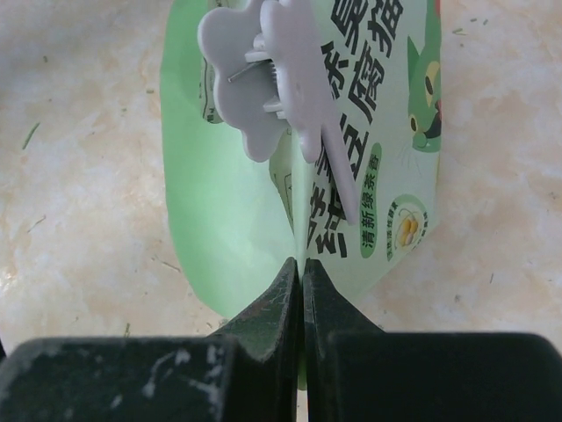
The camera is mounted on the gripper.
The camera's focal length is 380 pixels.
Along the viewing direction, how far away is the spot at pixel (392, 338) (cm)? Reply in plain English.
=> Relative to the camera, the spot at pixel (392, 338) sits at a depth of 3.3 cm.
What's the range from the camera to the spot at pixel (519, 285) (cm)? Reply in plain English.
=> The range from the camera to the spot at pixel (519, 285) is 27.1 cm.
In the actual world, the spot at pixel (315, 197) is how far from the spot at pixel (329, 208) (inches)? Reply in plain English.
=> The 3D distance between the spot at pixel (315, 197) and the spot at pixel (329, 208) comes to 0.4 in.
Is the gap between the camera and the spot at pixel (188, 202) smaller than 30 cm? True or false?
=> True.
